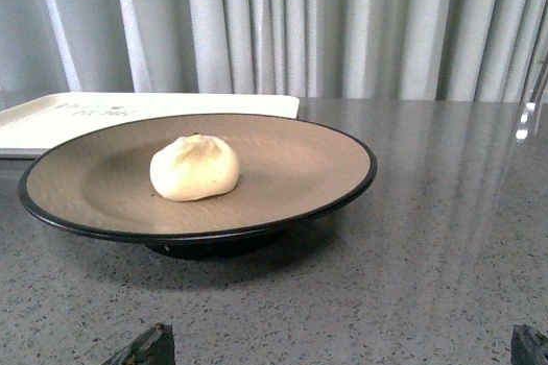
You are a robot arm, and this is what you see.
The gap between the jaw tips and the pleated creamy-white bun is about 19.5 cm.
